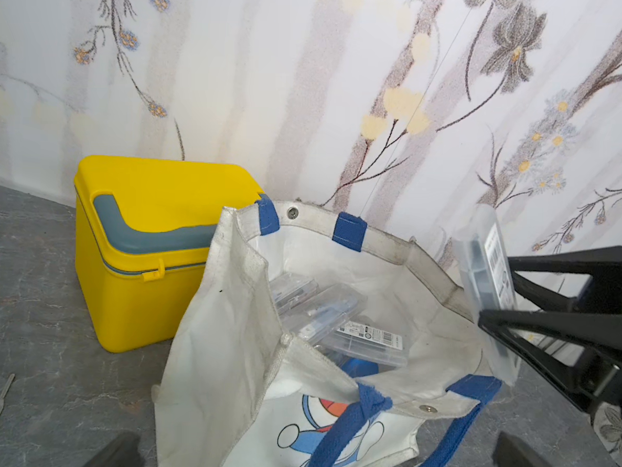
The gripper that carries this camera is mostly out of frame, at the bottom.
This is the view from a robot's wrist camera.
So how far away from us is the yellow box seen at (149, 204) in this picture?
Options: 112 mm | 200 mm | 356 mm
356 mm
Could you work out how far sideways the hand must move to line up with the yellow box?
Options: 169 mm left | 169 mm right
169 mm left
